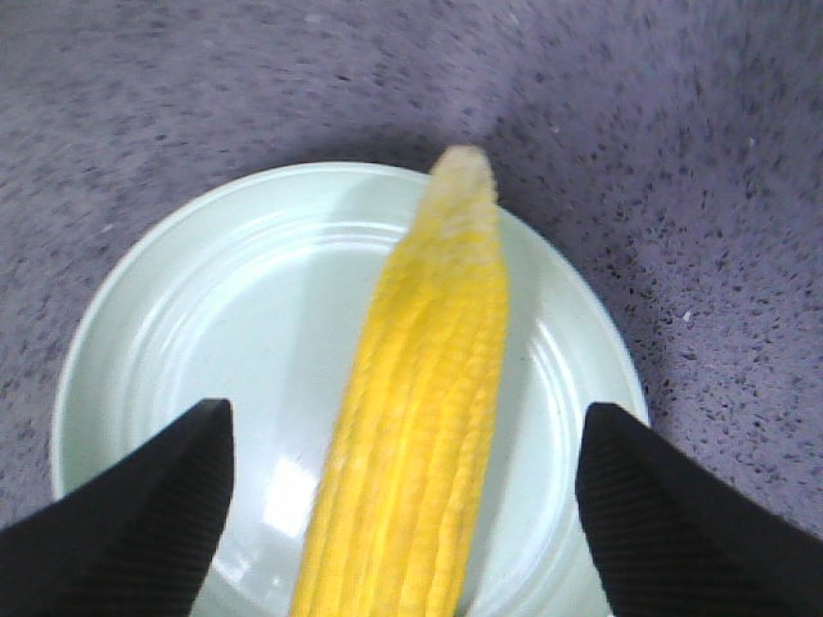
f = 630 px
To approach the pale plate @ 238,302, should a gripper at the image's centre head left or right in the picture? Answer: Left
If the image were mistakenly rotated a full 360 degrees, which side of centre would the pale plate @ 238,302 land on, left or right? Answer: Left
